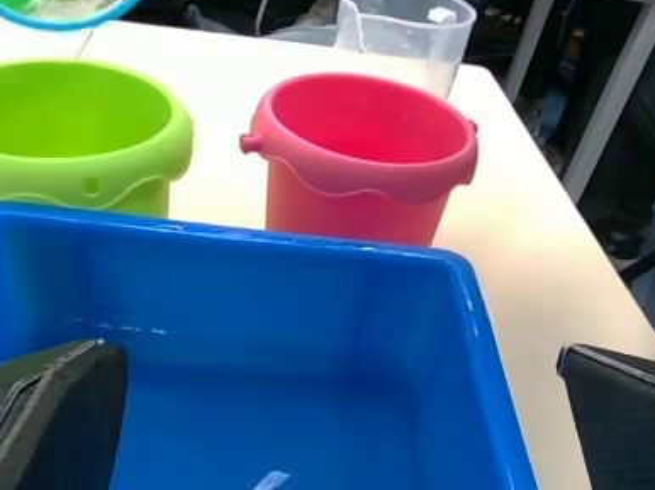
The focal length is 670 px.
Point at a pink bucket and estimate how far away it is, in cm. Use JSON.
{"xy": [362, 170], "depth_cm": 26.2}
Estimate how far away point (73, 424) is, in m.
0.074
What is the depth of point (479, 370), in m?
0.204
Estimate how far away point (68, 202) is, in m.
0.241
